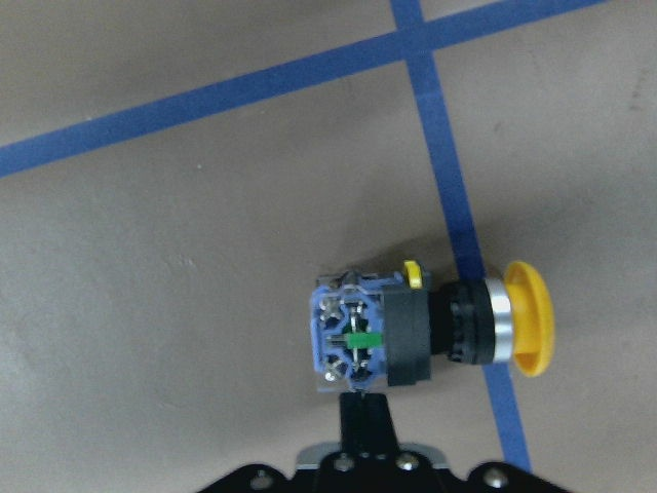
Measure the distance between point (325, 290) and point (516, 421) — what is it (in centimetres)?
9.9

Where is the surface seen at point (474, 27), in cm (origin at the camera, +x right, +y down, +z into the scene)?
(4.9, -7.6, 16.5)

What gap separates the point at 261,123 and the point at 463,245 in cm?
8.6

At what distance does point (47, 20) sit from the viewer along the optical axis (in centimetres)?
16.1

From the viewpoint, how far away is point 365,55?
16.6 cm

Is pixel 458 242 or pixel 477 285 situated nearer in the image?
pixel 477 285

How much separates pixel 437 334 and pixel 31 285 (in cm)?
14.8

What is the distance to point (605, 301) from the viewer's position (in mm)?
182

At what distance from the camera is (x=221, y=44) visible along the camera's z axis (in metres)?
0.164

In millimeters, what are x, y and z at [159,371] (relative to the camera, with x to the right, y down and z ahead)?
(-66, 48, 181)

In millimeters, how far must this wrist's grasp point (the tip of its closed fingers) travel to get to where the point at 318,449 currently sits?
27

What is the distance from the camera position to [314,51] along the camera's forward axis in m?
0.165

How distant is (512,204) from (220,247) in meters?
0.108

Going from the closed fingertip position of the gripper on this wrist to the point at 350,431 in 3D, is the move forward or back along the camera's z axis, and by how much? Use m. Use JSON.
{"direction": "back", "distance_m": 0.029}

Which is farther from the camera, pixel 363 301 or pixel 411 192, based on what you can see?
pixel 411 192

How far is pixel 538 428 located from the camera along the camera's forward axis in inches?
7.49

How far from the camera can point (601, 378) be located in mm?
188

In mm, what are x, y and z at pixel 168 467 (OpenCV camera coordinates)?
(-65, 88, 188)

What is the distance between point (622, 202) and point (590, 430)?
3.63 inches

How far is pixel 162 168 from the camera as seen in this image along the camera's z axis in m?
0.170

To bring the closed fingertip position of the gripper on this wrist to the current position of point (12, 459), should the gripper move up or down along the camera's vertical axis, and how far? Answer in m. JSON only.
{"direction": "down", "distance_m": 0.026}

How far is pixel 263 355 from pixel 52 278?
3.26 inches

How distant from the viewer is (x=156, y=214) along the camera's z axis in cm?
17.2

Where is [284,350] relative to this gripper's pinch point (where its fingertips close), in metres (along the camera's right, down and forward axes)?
(-0.030, -0.019, 0.020)

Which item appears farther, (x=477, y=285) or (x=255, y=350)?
(x=255, y=350)
